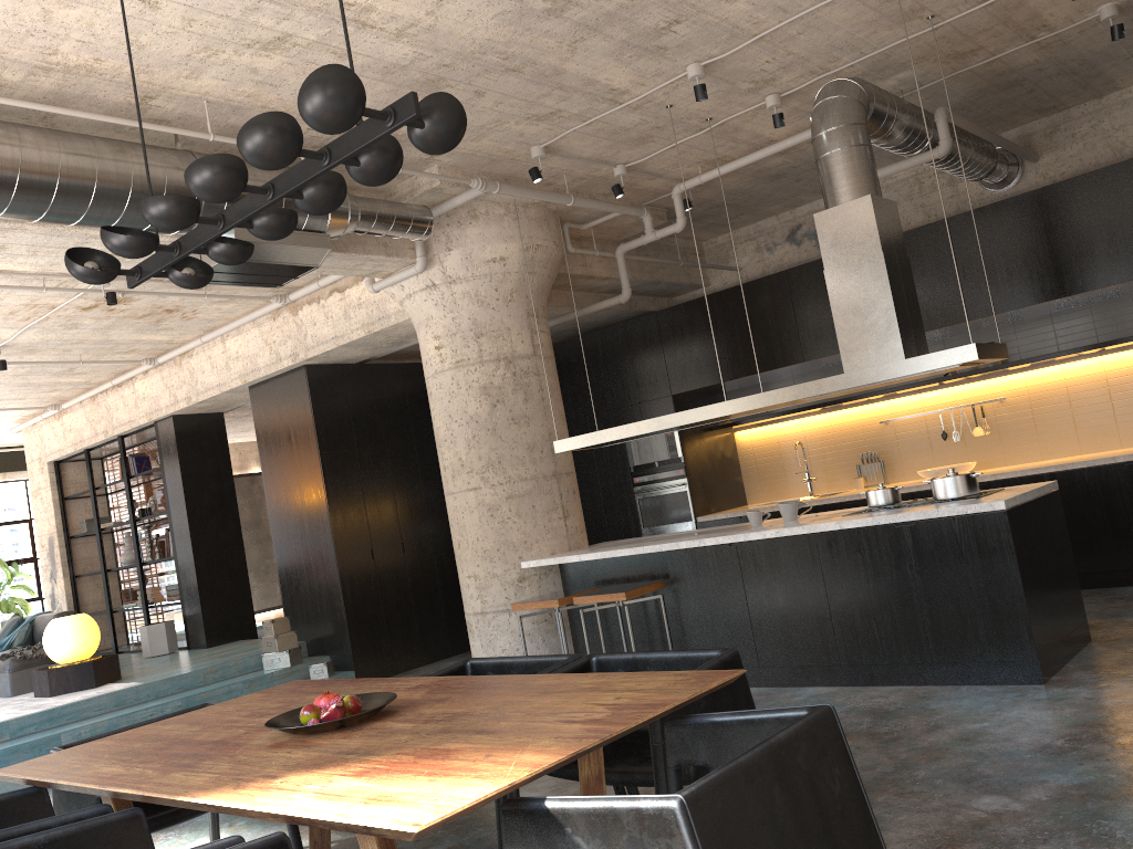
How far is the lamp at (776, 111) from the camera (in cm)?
663.0
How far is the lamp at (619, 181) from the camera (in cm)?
752.0
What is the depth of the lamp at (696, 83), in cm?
590.4
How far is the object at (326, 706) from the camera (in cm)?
328.7
